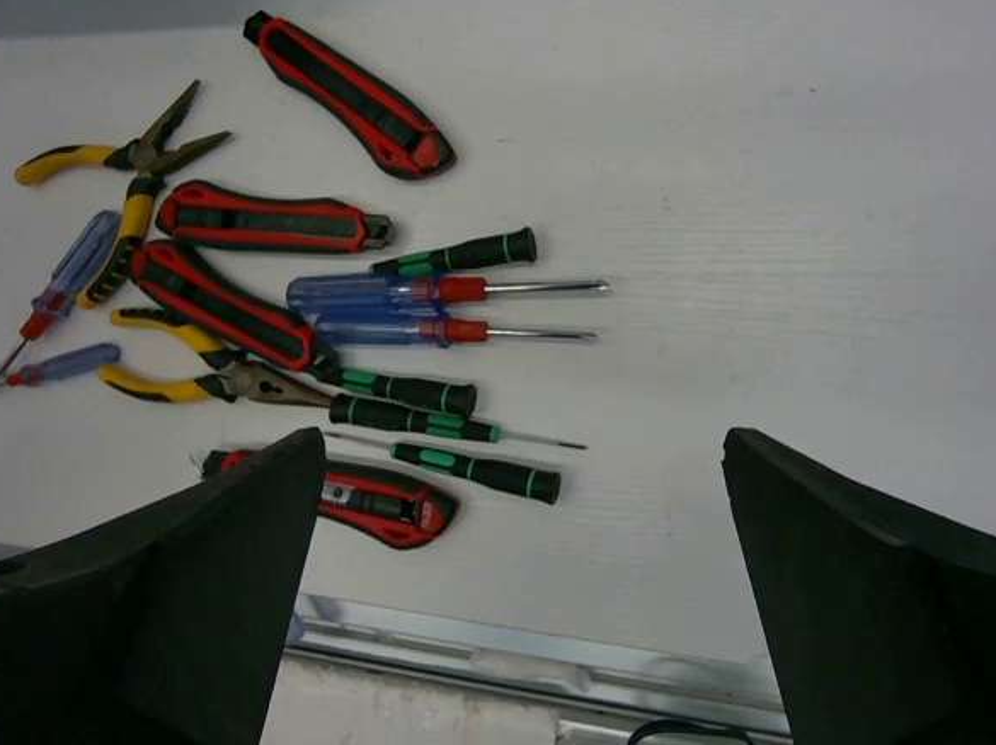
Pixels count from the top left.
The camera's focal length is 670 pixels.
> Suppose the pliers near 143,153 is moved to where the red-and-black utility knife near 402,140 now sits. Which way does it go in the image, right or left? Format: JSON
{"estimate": "right"}
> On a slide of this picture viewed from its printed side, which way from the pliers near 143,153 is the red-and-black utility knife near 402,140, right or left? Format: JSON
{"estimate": "right"}
